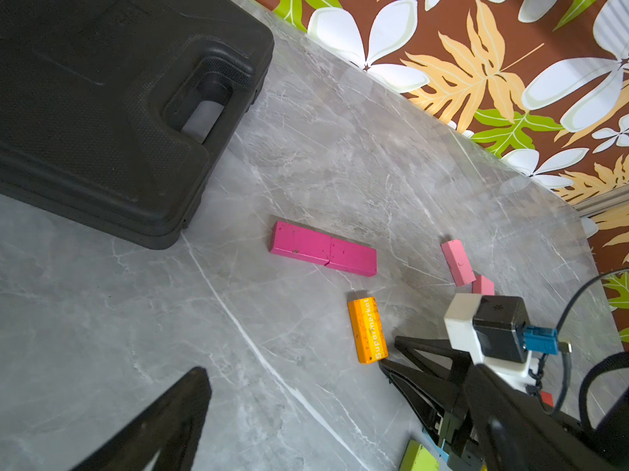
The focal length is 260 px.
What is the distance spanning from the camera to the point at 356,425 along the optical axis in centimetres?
24.5

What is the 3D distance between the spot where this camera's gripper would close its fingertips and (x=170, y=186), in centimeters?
15.8

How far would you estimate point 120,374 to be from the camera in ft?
0.637

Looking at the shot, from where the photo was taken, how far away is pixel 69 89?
0.584ft

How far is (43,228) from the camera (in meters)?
0.205

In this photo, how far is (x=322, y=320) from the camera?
26.4cm

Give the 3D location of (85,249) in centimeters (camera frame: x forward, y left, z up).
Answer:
(21.0, 16.6, -1.0)

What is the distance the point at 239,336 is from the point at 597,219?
960mm

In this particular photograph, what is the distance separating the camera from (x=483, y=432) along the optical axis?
0.082 m

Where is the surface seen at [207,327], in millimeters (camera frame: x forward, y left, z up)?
(224, 85, -70)

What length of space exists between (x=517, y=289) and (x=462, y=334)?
34.4 centimetres

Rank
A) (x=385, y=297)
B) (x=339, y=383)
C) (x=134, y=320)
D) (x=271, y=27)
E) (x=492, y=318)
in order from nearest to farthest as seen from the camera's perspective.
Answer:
(x=492, y=318) → (x=134, y=320) → (x=339, y=383) → (x=385, y=297) → (x=271, y=27)

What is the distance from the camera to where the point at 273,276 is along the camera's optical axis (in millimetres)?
260

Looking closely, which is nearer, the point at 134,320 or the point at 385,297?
the point at 134,320

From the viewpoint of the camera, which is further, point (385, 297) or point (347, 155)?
point (347, 155)

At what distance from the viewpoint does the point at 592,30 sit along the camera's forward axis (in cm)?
36.0

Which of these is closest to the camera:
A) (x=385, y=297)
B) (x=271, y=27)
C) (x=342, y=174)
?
(x=385, y=297)

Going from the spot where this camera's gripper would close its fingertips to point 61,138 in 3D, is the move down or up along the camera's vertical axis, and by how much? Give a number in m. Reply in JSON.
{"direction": "up", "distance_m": 0.103}

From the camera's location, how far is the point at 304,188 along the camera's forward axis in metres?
0.308

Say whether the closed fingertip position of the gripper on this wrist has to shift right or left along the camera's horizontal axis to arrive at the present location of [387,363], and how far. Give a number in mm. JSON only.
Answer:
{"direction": "right", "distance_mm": 66}

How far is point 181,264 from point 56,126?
11.2 centimetres

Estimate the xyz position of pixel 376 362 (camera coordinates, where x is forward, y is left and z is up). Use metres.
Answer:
(0.273, -0.065, -0.124)

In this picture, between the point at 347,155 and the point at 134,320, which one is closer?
the point at 134,320

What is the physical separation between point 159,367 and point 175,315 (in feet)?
0.115

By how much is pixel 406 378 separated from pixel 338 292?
0.100 meters

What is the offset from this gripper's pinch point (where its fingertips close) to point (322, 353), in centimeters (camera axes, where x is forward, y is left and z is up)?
(15.9, -0.1, -5.6)

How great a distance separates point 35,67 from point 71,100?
2.5cm
